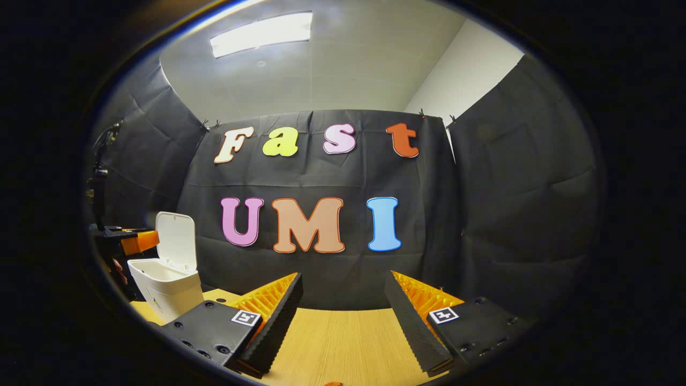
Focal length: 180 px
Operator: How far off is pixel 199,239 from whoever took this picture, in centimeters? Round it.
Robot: 81 centimeters, roughly.
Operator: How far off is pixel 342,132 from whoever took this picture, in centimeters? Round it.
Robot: 99 centimeters, roughly.
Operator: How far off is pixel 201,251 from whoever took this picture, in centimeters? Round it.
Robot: 79 centimeters, roughly.
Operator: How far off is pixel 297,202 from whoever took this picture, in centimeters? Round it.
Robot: 87 centimeters, roughly.
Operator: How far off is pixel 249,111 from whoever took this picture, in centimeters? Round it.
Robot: 209 centimeters, roughly.
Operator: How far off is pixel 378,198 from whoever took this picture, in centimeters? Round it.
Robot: 86 centimeters, roughly.
